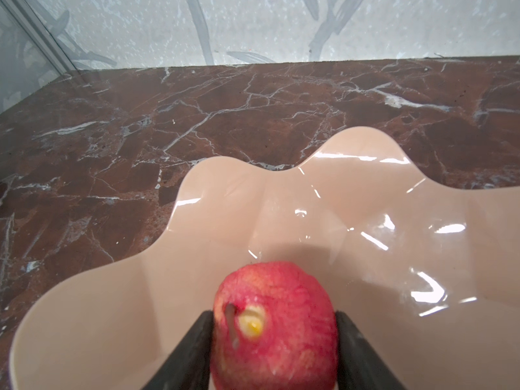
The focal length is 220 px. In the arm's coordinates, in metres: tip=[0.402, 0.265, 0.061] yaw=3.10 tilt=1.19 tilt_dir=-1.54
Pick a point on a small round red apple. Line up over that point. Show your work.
Small round red apple: at (275, 325)
Going straight down, the gripper lands at: (267, 321)
Gap right in the picture: about 0.006 m
Gap up in the picture: about -0.006 m
Picture right, in the arm's axes = (cos(yaw), sin(yaw)) = (cos(3.10), sin(3.10)) = (-0.999, 0.042)
Picture up, in the arm's axes = (-sin(yaw), cos(yaw)) = (-0.042, -0.999)
Move = gap right * picture right + gap up * picture up = 0.006 * (-0.999, 0.042) + (-0.006) * (-0.042, -0.999) = (-0.006, 0.006) m
New position = tip + move = (0.402, 0.265) + (-0.006, 0.006) = (0.396, 0.271) m
Distance to move = sqrt((-0.006)^2 + 0.006^2) = 0.008 m
Lined up to begin with (within 0.02 m)? 0.008 < 0.02, so yes
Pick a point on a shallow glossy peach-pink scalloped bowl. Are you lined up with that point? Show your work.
Shallow glossy peach-pink scalloped bowl: at (457, 272)
Going straight down, the gripper lands at: (267, 321)
Gap right in the picture: about 0.096 m
Gap up in the picture: about 0.022 m
Picture right, in the arm's axes = (cos(yaw), sin(yaw)) = (cos(3.10), sin(3.10)) = (-0.999, 0.042)
Picture up, in the arm's axes = (-sin(yaw), cos(yaw)) = (-0.042, -0.999)
Move = gap right * picture right + gap up * picture up = 0.096 * (-0.999, 0.042) + 0.022 * (-0.042, -0.999) = (-0.097, -0.018) m
New position = tip + move = (0.402, 0.265) + (-0.097, -0.018) = (0.305, 0.247) m
Distance to move = sqrt((-0.097)^2 + (-0.018)^2) = 0.099 m
Lined up (within 0.02 m)? 0.099 >= 0.02, so no
